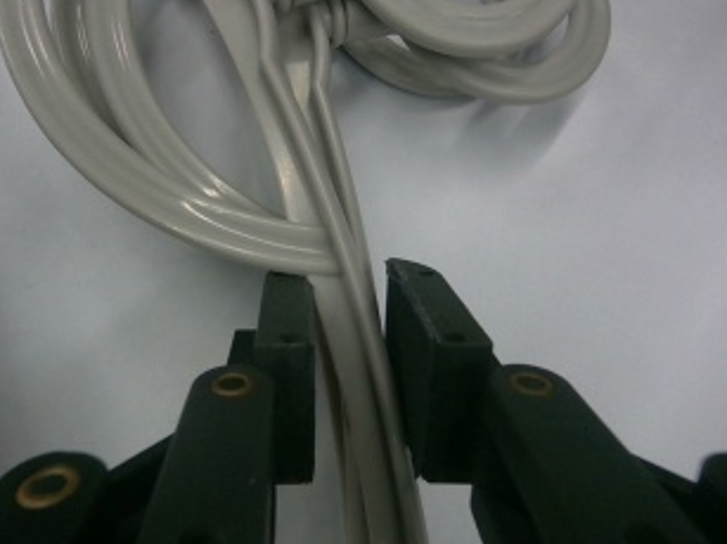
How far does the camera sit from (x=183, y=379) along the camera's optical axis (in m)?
0.12

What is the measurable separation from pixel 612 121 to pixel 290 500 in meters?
0.14

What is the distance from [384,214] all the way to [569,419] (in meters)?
0.09

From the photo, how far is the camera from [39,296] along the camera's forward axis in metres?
0.12

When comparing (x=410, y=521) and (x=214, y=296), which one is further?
(x=214, y=296)

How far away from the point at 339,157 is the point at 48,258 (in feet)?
0.25

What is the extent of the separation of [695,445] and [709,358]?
2.5cm

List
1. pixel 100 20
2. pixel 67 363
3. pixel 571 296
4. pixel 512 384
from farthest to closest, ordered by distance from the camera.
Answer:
pixel 571 296 > pixel 67 363 > pixel 100 20 > pixel 512 384

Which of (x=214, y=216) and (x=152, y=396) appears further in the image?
(x=152, y=396)

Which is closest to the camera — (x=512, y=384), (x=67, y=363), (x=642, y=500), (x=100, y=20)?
(x=642, y=500)

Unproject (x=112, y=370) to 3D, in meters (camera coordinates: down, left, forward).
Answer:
(0.023, 0.060, 0.117)

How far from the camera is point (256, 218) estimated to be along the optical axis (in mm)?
90

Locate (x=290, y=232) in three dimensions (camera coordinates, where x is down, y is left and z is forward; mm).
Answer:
(-7, 13, 92)

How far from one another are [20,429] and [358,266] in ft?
0.28

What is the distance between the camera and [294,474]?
0.07 m

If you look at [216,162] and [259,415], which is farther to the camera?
[216,162]

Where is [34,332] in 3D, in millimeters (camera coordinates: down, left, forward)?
(14, 78, 114)

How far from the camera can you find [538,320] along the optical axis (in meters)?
0.15

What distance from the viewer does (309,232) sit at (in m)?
0.09

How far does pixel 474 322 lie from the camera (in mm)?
82

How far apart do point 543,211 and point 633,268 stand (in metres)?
0.03

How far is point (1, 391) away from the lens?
0.360ft

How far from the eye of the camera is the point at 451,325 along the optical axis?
0.265 ft
